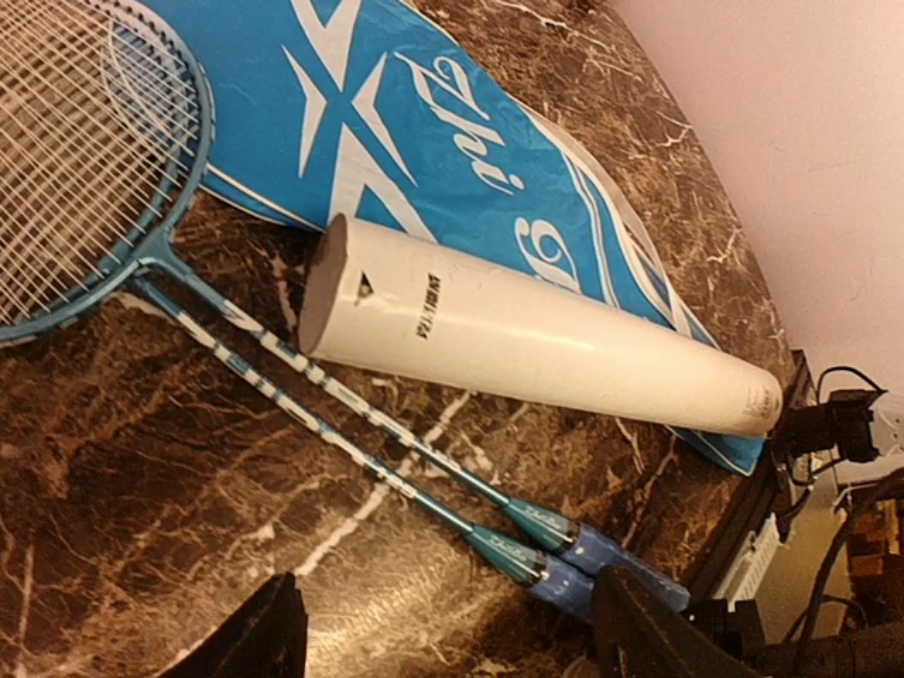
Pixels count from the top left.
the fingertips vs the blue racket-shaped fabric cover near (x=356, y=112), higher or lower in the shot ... Lower.
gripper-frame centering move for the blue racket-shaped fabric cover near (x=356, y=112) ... 54 mm left and 104 mm up.
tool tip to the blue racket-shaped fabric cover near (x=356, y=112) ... 265 mm.
